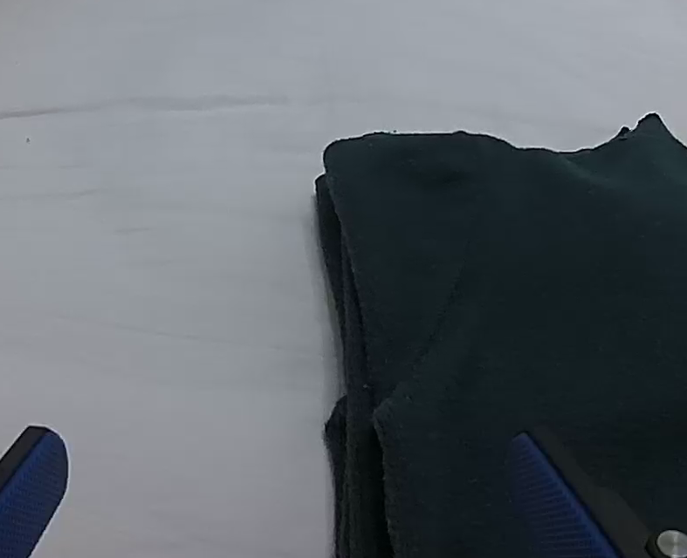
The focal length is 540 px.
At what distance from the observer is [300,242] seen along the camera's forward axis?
0.854 ft

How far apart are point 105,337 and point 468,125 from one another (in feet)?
0.843

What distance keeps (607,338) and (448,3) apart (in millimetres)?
425

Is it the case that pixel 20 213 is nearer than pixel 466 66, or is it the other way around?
pixel 20 213

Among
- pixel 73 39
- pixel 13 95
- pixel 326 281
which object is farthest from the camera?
pixel 73 39

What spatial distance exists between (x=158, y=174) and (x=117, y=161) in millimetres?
34

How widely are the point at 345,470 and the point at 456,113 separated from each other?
25.4 cm

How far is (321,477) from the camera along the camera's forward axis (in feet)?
0.603

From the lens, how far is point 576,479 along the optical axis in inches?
3.54

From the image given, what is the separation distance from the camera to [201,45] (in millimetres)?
408

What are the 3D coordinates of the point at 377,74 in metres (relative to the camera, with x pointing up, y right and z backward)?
(0.151, 0.028, -0.377)

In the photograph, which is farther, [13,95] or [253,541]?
[13,95]

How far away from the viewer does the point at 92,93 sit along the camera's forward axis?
1.171 ft

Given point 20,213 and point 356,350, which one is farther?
point 20,213

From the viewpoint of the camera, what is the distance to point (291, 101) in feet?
1.141

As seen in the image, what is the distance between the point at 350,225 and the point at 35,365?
15.5cm

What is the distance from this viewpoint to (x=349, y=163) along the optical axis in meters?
0.267

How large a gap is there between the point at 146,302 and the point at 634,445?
213 millimetres

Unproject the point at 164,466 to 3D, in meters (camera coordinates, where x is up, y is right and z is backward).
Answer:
(-0.070, -0.065, -0.182)

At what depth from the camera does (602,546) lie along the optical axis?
0.238 ft

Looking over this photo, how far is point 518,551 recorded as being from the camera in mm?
146

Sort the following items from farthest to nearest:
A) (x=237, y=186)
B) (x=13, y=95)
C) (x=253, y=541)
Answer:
(x=13, y=95) > (x=237, y=186) > (x=253, y=541)

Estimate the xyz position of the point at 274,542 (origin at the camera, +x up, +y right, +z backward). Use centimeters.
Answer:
(-9.1, -2.2, -16.6)
